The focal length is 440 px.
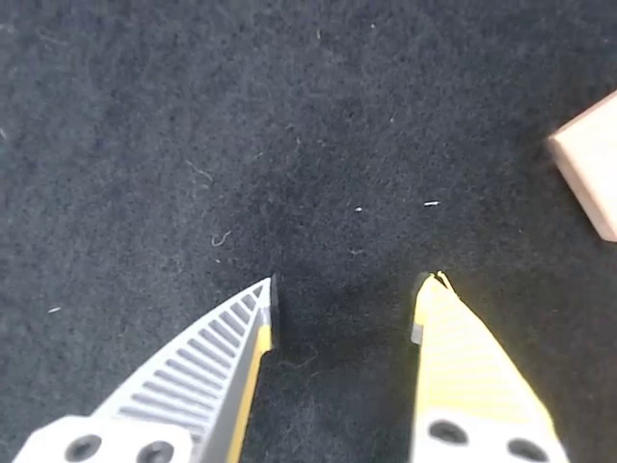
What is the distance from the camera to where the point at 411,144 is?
0.397 feet

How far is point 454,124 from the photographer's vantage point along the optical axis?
121 millimetres

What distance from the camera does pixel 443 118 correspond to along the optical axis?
12.0 cm

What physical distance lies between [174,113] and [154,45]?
0.02m

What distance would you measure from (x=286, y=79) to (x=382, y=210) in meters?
0.04

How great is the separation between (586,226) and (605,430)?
67 millimetres

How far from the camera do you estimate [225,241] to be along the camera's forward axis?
0.12m

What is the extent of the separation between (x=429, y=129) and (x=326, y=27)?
0.04 meters

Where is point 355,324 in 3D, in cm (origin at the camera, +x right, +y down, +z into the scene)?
(1.7, 2.9, 12.8)

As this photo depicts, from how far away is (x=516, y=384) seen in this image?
85 mm

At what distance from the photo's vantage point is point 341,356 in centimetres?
12.9

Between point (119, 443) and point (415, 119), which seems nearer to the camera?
point (119, 443)

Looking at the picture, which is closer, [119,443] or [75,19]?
[119,443]

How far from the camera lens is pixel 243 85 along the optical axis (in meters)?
0.12

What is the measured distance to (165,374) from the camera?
3.53 inches

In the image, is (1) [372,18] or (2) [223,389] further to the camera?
(1) [372,18]

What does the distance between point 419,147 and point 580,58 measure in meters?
0.05

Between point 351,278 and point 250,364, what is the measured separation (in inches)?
1.57

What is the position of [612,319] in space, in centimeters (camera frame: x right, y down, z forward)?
(9.4, 2.8, 13.2)

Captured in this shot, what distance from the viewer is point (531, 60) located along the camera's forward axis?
0.392 ft

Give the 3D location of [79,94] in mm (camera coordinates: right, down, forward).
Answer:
(-57, -35, 116)
